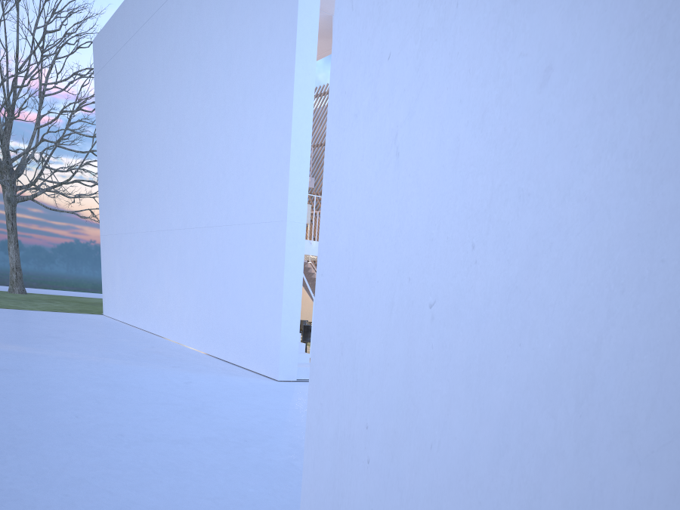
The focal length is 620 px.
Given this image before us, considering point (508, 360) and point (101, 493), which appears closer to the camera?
point (508, 360)

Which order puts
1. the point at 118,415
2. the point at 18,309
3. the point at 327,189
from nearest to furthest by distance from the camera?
1. the point at 327,189
2. the point at 118,415
3. the point at 18,309

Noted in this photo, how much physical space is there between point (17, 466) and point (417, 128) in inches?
95.2

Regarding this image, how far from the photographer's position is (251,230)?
261 inches

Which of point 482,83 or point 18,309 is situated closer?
point 482,83

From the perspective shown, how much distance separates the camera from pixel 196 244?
798cm

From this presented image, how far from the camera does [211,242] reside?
7555 millimetres

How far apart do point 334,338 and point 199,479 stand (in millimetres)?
1741

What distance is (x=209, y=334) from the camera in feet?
24.7

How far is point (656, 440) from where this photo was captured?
65 cm

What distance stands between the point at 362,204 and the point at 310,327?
22.9 feet

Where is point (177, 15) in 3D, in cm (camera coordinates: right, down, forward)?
(-184, -249, 874)

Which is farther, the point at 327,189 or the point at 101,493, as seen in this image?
the point at 101,493

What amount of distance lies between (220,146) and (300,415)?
3833 millimetres

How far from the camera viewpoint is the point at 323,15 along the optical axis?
8.60m

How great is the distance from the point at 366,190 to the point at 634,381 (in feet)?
2.08

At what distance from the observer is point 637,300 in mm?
713

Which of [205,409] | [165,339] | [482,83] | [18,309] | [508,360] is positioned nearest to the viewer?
[508,360]

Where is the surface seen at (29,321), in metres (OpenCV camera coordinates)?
(-4.59, 0.94, 9.67)

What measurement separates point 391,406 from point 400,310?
0.16 m

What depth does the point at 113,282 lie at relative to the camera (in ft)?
38.3

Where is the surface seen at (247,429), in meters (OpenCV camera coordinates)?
(-0.58, 1.01, 3.77)

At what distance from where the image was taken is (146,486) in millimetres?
2517
